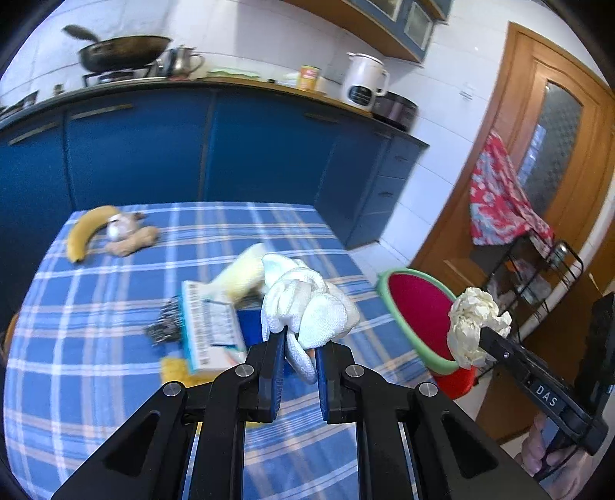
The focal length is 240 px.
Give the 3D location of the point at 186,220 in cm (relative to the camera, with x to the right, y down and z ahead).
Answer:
(-20.0, -7.3, 37.3)

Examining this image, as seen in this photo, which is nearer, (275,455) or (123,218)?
(275,455)

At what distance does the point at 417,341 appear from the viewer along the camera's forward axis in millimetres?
312

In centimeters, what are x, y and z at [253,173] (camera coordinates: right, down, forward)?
(-15.0, -27.4, 68.3)

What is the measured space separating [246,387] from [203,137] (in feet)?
2.019

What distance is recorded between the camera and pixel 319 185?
2.953 feet

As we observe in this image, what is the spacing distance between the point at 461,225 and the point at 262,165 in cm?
114.7

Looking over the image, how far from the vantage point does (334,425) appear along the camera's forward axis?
0.629 ft

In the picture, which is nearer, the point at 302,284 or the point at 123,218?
the point at 302,284

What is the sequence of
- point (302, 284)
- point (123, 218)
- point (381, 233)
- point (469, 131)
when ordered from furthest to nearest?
point (381, 233)
point (469, 131)
point (123, 218)
point (302, 284)

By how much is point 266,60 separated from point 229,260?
107.9 centimetres

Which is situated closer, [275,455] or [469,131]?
[275,455]

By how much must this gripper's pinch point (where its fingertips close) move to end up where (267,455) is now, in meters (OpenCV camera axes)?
(-0.030, 0.133, 0.024)

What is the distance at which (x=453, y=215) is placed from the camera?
116.7 centimetres

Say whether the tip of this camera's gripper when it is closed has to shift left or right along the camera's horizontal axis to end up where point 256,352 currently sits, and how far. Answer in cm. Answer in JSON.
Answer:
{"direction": "left", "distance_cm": 1.8}

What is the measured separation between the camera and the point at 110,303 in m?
0.216

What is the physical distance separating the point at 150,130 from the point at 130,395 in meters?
0.537

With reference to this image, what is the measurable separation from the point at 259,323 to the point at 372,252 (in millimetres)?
1401

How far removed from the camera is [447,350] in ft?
1.427

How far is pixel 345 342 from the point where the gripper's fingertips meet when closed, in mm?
166

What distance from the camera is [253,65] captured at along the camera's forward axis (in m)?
0.803

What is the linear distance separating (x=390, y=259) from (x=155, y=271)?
148.7cm

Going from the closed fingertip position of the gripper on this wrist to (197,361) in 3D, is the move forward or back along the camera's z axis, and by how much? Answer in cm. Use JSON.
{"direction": "forward", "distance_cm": 3.2}

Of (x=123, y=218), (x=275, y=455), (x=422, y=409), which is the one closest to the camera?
(x=422, y=409)

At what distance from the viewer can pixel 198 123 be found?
474 millimetres

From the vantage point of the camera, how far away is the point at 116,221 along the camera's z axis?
11.02 inches

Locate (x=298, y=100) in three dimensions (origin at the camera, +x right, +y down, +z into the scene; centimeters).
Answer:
(-1.0, -48.3, 58.9)
